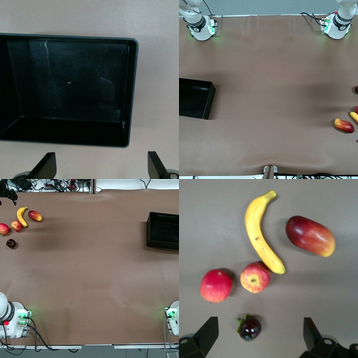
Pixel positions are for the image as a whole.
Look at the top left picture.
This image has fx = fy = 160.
Question: Can you tell me the distance from the gripper's fingers to the black box at [131, 89] (centimeters)? Roughly is fine.
Answer: 20cm

